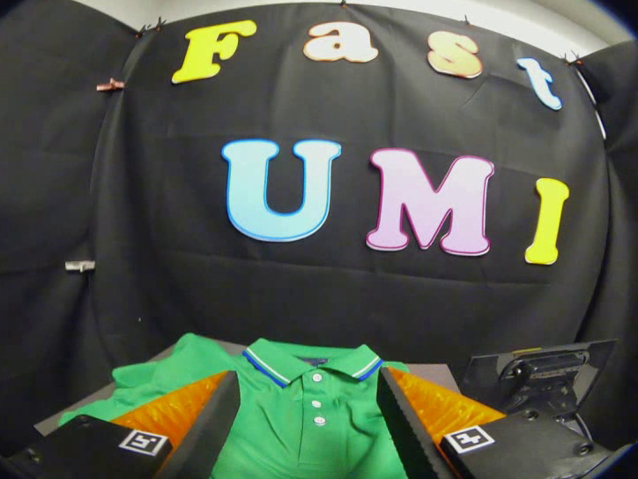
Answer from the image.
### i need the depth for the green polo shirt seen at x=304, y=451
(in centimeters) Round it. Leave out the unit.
16

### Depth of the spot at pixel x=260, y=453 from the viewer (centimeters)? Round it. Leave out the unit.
15

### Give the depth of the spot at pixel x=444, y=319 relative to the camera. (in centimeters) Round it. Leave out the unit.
78

